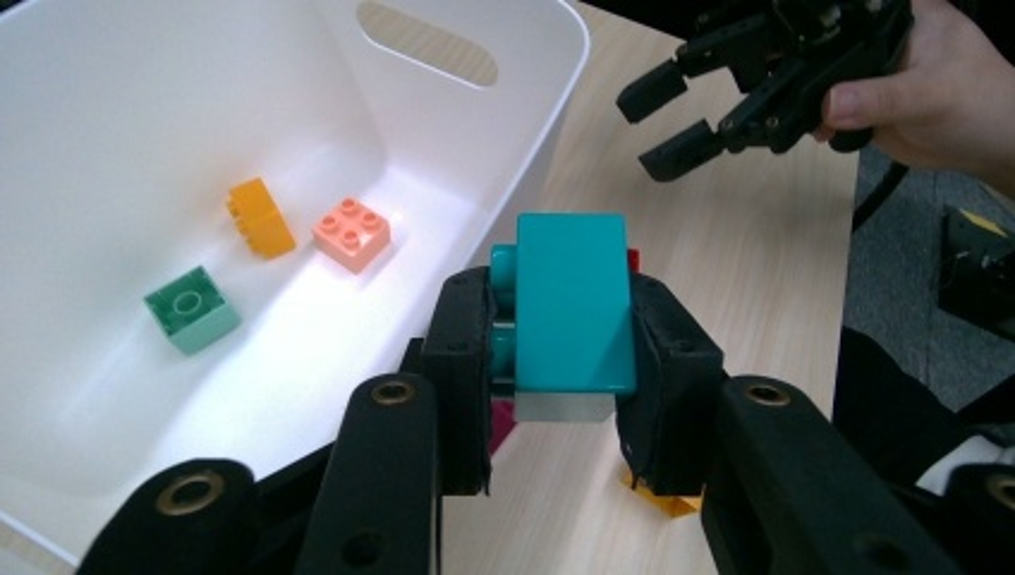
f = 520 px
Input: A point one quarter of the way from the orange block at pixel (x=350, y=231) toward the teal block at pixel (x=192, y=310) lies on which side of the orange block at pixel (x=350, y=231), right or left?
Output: left
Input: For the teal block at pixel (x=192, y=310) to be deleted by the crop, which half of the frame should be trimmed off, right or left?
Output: left
